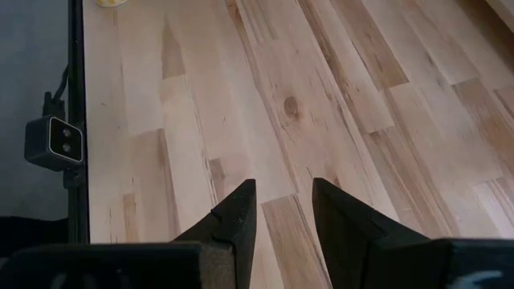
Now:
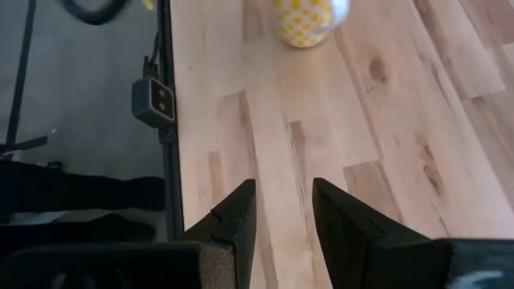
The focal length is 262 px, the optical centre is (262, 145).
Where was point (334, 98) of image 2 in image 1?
[252, 134]
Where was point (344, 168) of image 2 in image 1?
[262, 205]
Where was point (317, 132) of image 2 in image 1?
[236, 169]
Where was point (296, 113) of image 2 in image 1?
[216, 151]
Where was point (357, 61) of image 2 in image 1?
[273, 99]
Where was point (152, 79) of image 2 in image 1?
[53, 119]
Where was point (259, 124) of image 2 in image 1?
[177, 162]
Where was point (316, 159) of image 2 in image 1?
hidden
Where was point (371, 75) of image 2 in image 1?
[286, 111]
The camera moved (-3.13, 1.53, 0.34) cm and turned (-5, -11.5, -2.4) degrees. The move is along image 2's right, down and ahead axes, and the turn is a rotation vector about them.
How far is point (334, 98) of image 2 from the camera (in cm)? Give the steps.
Match in image 1: (252, 134)
Lens distortion: small
Without the rotation = (252, 134) rotated by (5, 11.5, 2.4) degrees = (306, 111)
Disparity in x = 306 - 334 = -28 px
Pixels from centre = 306 - 262 = 44 px
Depth = (focal length * move right - pixels from centre * move ahead) / disparity = (262 * (-3.13) - 44 * 0.34) / (-28) = (-820.06 - 14.96) / (-28) = -835.02 / (-28) = 29.8 cm
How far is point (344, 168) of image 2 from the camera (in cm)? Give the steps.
Match in image 1: (262, 205)
Lens distortion: small
Without the rotation = (262, 205) rotated by (5, 11.5, 2.4) degrees = (313, 183)
Disparity in x = 313 - 344 = -31 px
Pixels from centre = 313 - 262 = 51 px
Depth = (focal length * move right - pixels from centre * move ahead) / disparity = (262 * (-3.13) - 51 * 0.34) / (-31) = (-820.06 - 17.34) / (-31) = -837.4 / (-31) = 27.0 cm
